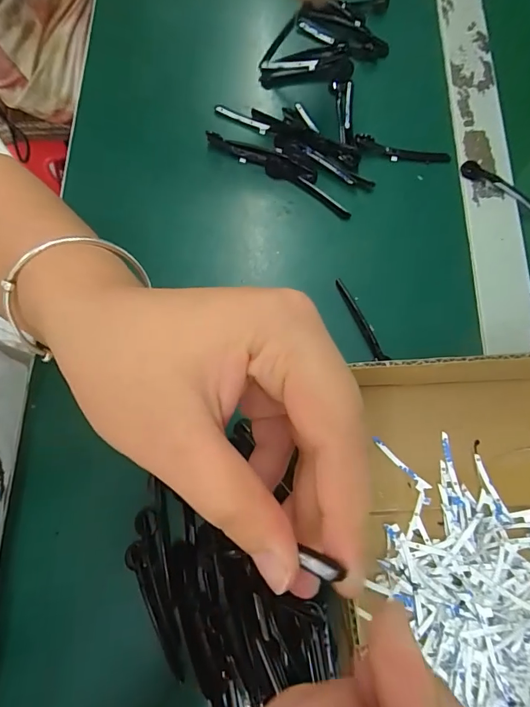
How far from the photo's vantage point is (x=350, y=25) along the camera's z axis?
340 mm

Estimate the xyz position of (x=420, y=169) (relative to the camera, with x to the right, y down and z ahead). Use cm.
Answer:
(12.0, -14.1, 31.4)

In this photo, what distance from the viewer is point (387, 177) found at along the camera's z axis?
313mm

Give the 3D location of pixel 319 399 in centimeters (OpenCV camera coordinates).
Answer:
(1.5, 1.2, 11.3)

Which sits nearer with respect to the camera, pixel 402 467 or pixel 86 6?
pixel 402 467

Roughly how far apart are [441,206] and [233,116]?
177 mm

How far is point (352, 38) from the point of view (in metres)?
0.339

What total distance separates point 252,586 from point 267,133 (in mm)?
314

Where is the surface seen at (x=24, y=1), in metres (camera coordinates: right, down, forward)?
(-0.309, -0.455, 0.548)

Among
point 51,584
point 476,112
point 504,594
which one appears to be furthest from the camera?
point 476,112

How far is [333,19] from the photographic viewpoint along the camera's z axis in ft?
1.137

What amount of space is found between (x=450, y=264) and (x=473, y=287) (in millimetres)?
24

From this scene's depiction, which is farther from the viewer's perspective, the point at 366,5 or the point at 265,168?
the point at 366,5

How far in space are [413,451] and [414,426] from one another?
0.049 ft

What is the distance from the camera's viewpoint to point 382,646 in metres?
0.105

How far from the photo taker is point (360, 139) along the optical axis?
0.310 metres

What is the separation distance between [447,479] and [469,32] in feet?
1.213

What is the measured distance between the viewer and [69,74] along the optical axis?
57.1 cm

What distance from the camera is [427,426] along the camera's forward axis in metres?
0.259

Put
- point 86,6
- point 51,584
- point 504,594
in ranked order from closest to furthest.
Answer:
1. point 504,594
2. point 51,584
3. point 86,6

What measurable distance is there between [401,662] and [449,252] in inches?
11.24

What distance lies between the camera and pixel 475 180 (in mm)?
311

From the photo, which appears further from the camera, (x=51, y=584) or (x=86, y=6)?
(x=86, y=6)
